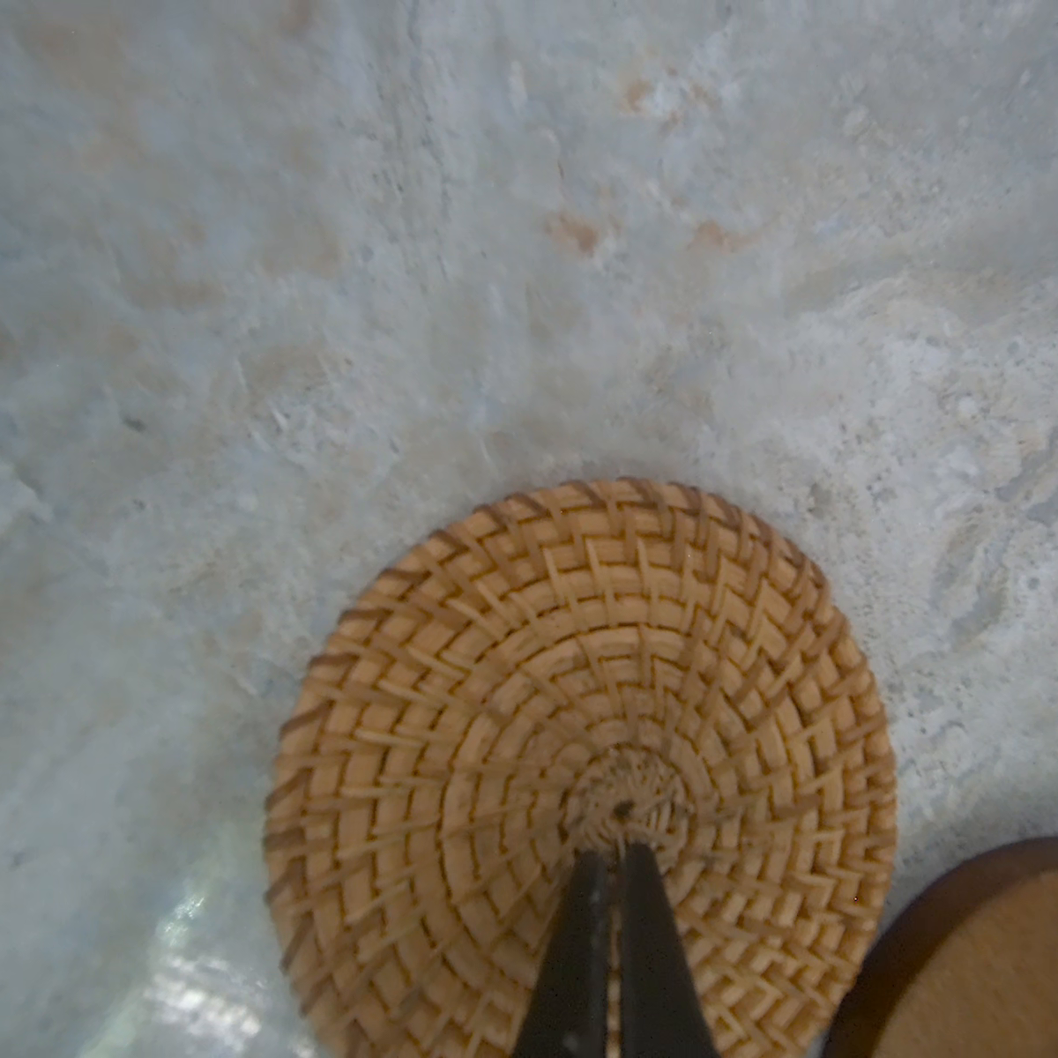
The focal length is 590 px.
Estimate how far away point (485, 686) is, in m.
0.093
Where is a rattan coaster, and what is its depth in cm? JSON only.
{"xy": [502, 686], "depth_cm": 9.3}
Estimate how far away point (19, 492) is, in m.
0.085
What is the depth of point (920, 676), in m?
0.113
